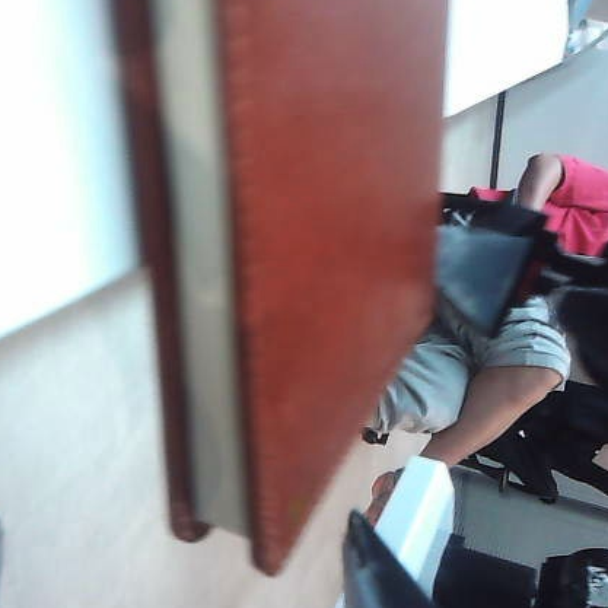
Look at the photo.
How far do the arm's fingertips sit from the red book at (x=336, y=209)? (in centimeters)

7 centimeters.

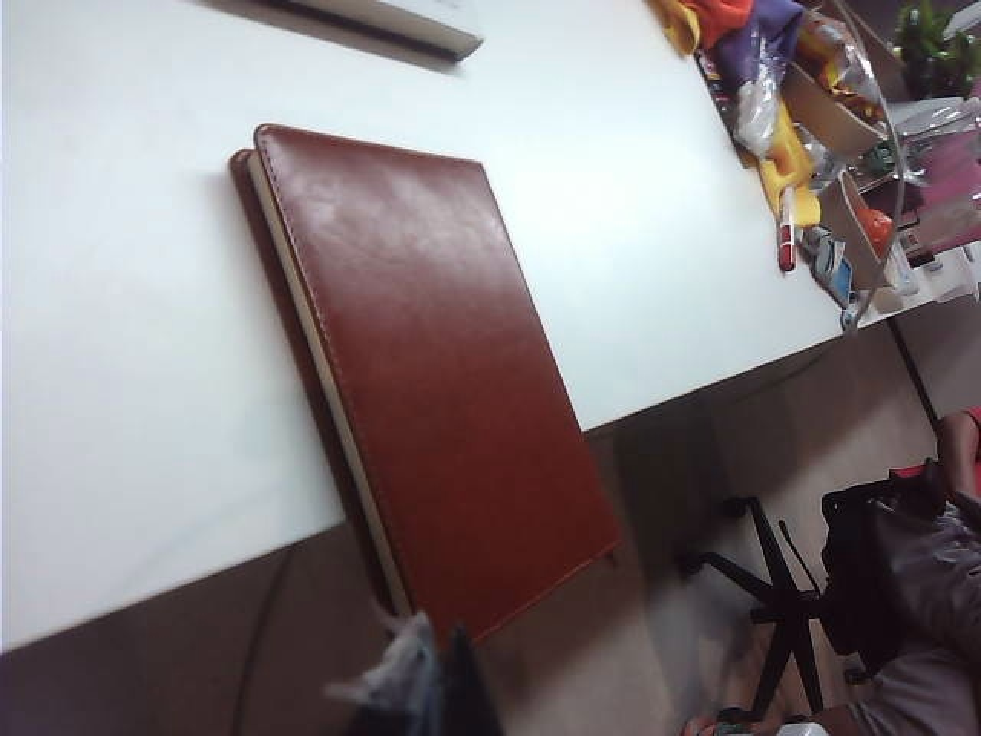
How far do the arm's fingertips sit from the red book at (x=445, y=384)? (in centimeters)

21 centimeters.

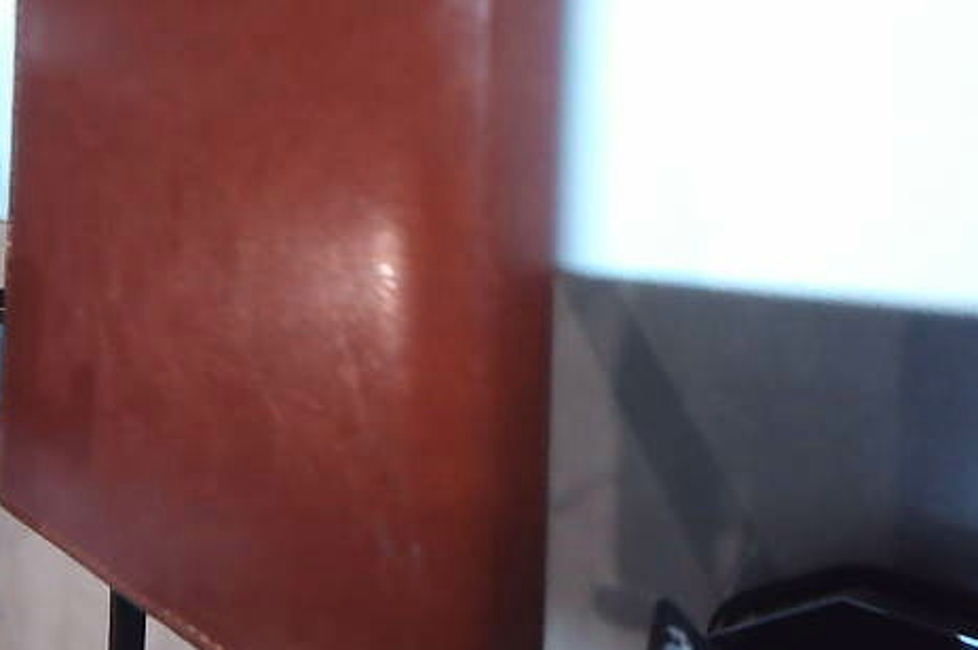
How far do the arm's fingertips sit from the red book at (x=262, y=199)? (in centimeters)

6 centimeters.

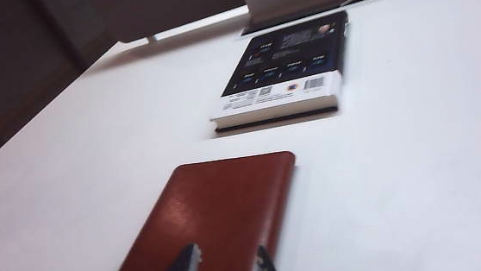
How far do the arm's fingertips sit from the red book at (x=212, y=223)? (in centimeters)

28 centimeters.

